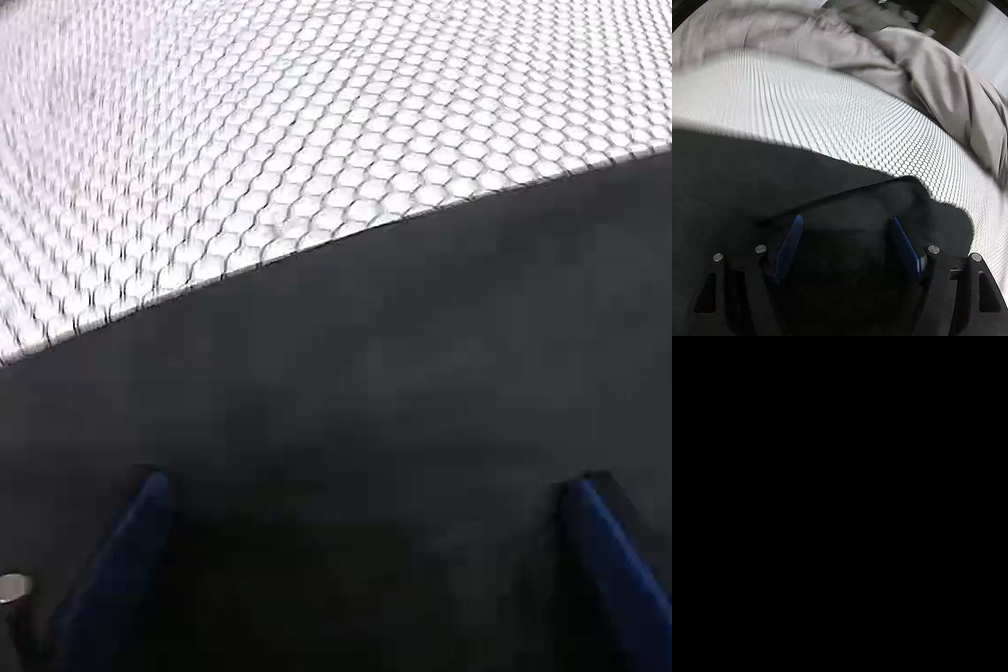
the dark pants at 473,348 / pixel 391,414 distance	32 mm
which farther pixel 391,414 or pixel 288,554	Pixel 391,414
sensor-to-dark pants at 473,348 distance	157 mm
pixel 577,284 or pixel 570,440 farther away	Pixel 577,284
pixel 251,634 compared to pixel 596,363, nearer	Pixel 251,634
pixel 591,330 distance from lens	155 mm
